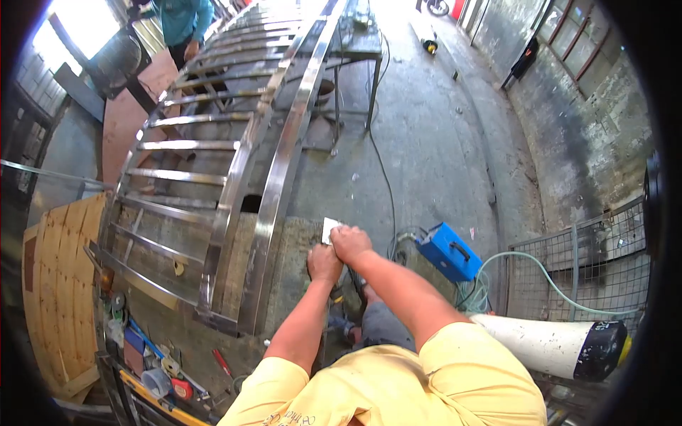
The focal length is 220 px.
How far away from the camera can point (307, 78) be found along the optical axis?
70.6cm

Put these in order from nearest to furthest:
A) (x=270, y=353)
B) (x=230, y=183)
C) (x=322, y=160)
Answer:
(x=270, y=353)
(x=230, y=183)
(x=322, y=160)

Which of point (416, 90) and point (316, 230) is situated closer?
point (316, 230)

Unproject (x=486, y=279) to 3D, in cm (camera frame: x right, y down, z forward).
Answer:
(114.7, 54.8, 121.4)

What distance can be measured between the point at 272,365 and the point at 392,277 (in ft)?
0.86

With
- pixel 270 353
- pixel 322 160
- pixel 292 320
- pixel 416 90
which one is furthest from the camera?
pixel 416 90

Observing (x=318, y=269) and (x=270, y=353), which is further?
(x=318, y=269)

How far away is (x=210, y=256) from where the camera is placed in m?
0.53

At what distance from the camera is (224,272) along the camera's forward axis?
555 mm

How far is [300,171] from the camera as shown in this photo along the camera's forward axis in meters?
1.44

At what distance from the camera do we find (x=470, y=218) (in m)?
1.34

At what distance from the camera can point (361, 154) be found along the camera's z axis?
150.4cm

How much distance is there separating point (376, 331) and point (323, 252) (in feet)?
1.02

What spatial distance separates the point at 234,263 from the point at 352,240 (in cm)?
34.8

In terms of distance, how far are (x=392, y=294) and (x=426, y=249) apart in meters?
1.03

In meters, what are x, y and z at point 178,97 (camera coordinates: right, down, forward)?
(-1.482, -1.054, 1.588)

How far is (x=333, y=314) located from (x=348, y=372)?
90.9 cm

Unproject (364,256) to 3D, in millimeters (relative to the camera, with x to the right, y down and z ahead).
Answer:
(81, 117, 478)

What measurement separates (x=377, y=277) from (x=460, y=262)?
932mm

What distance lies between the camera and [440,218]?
1.34 metres

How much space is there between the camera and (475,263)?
40.32 inches

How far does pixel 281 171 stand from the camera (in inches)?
22.69
